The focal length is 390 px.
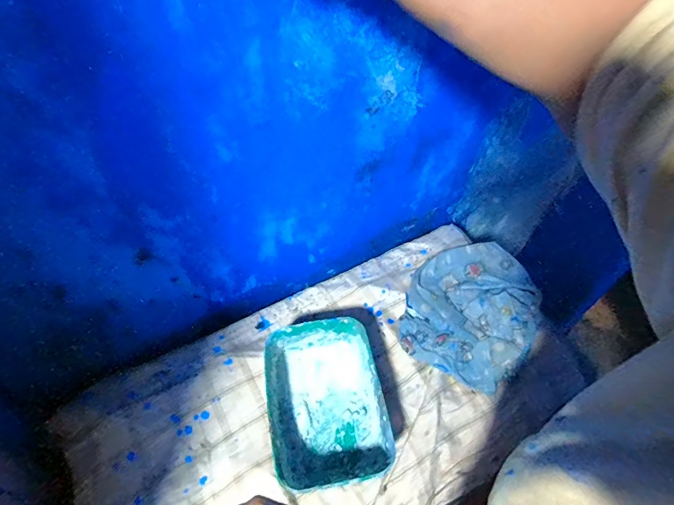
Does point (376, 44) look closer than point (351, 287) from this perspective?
Yes

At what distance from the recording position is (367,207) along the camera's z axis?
0.733m

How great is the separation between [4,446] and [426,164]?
722 millimetres

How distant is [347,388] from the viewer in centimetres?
57.0

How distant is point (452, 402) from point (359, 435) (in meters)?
0.138

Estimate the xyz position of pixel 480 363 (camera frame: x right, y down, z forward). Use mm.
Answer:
(208, 162, 574)

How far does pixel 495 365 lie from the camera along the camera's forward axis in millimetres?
573

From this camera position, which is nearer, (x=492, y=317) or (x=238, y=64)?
(x=238, y=64)

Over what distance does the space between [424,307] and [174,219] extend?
0.379 m

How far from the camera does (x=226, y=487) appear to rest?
49.3cm

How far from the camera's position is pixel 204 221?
551 mm

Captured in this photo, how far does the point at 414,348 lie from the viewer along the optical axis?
1.875 ft

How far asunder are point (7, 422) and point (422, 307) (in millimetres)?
558

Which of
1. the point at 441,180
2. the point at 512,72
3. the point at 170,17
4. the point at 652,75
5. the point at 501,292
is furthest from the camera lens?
the point at 441,180

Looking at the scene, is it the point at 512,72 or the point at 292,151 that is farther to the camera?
the point at 292,151

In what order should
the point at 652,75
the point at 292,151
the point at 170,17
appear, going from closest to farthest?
the point at 652,75, the point at 170,17, the point at 292,151

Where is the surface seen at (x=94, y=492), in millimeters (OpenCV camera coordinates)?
(-302, 299, 492)

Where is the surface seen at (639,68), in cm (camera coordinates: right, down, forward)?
(16.1, -9.8, 21.0)

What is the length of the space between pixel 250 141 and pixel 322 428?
396mm

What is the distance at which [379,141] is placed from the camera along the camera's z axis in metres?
0.624

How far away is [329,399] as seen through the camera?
56.2 cm

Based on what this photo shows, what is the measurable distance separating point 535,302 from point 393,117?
0.372 m

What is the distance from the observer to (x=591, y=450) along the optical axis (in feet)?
0.826
